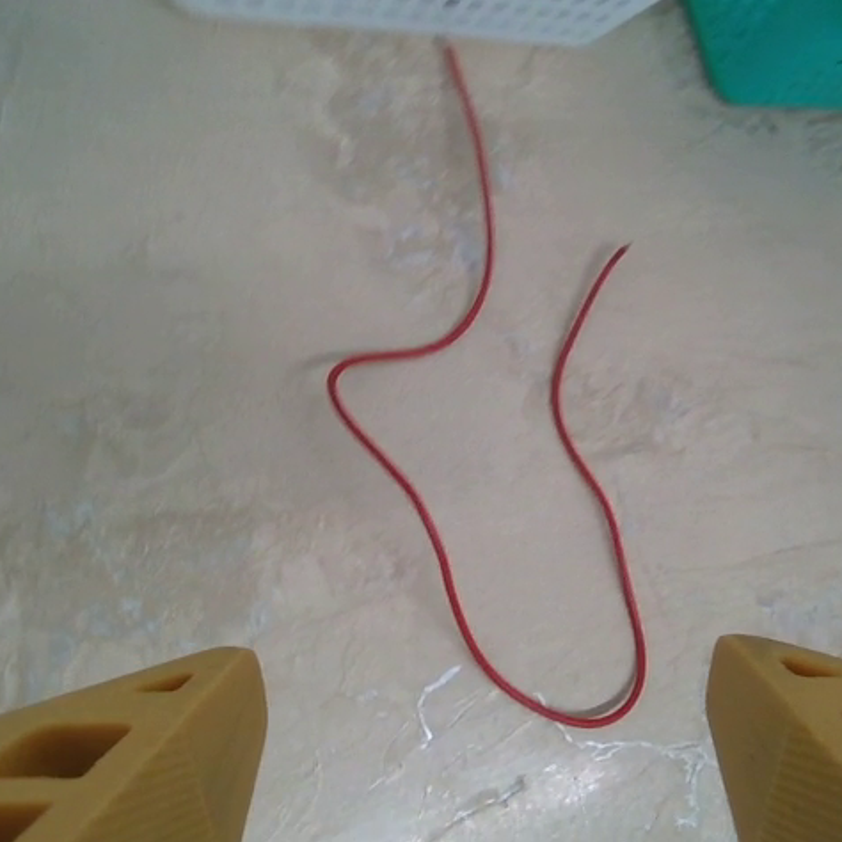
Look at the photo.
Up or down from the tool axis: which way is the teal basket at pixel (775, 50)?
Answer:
up
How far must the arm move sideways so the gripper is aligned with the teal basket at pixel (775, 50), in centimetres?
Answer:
14.0 cm to the right
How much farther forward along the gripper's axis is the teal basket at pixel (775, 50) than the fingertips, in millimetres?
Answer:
approx. 300 mm
